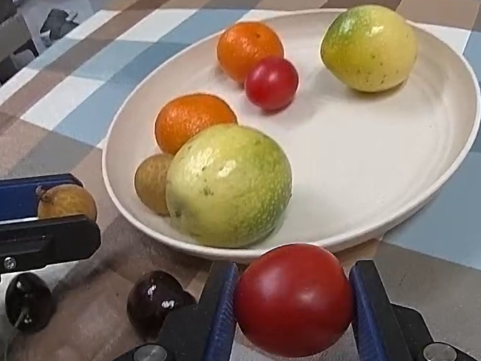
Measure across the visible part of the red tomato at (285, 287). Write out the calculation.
Actual size ≈ 3.1 cm
Edges: (267, 252), (320, 352)
Size in pixels = √((320 − 267)² + (352 − 252)²) = 113 px
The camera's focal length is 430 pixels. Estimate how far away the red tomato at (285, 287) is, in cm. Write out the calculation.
Depth = focal length × actual size ÷ size in pixels = 430 × 3.1 ÷ 113 = 11.8 cm
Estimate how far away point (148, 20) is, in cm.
47.0
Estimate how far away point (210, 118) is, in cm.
22.9
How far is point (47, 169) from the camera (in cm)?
29.6
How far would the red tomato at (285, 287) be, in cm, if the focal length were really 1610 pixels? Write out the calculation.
Depth = focal length × actual size ÷ size in pixels = 1610 × 3.1 ÷ 113 = 44.2 cm
